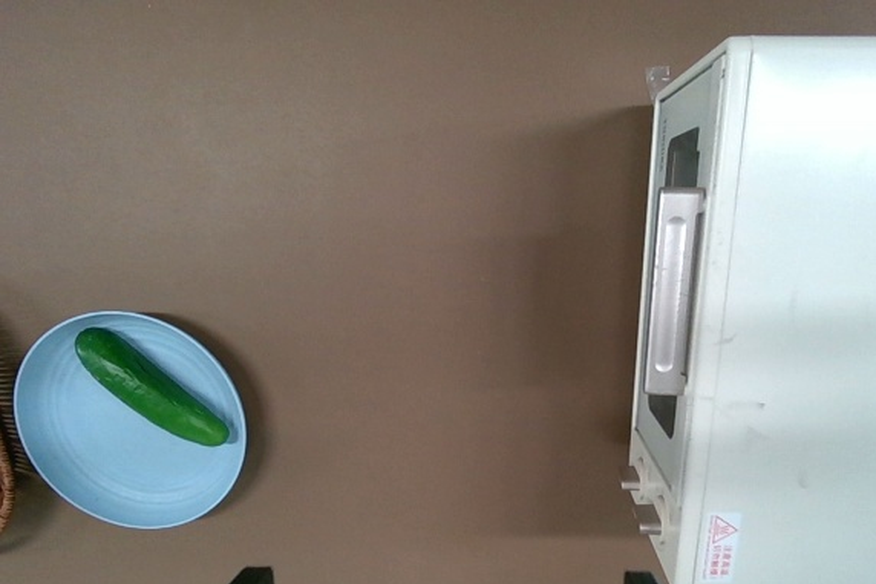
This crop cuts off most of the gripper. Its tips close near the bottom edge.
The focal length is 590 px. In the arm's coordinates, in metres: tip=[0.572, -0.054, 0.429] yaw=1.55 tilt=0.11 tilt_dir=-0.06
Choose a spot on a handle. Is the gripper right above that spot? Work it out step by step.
Handle: pixel (679, 206)
Where the gripper would land: (489, 317)
Error right in the image ~ 0.123 m
Error up in the image ~ 0.098 m
Image right, in the arm's axes = (cos(yaw), sin(yaw)) = (cos(1.55), sin(1.55)) = (0.021, 1.000)
Image up, in the arm's axes = (-sin(yaw), cos(yaw)) = (-1.000, 0.021)
Move = error right * image right + error up * image up = 0.123 * (0.021, 1.000) + 0.098 * (-1.000, 0.021) = (-0.095, 0.125) m
Target = tip + move = (0.572, -0.054) + (-0.095, 0.125) = (0.477, 0.071) m
Length of the move = sqrt((-0.095)**2 + 0.125**2) = 0.157 m
Lined up (within 0.02 m)? 0.157 >= 0.02, so no
